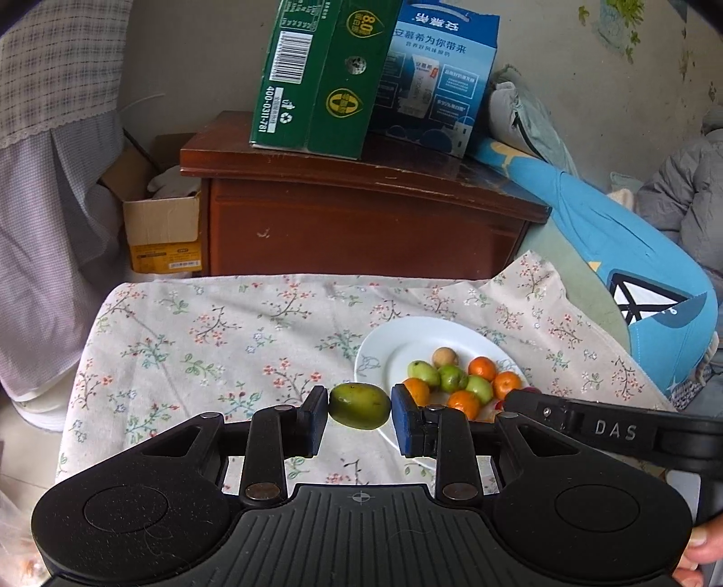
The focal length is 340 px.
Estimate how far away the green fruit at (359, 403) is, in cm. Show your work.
Real size ≈ 2.0 cm
Opposite edges: (356, 429), (362, 383)
Size in the image = sqrt((362 - 356)^2 + (429 - 383)^2) = 46 px
Distance from the camera = focal length * real size / size in the image = 340 * 2.0 / 46 = 14.8 cm
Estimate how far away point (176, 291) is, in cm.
34.5
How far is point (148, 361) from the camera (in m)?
0.27
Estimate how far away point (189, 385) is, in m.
0.27
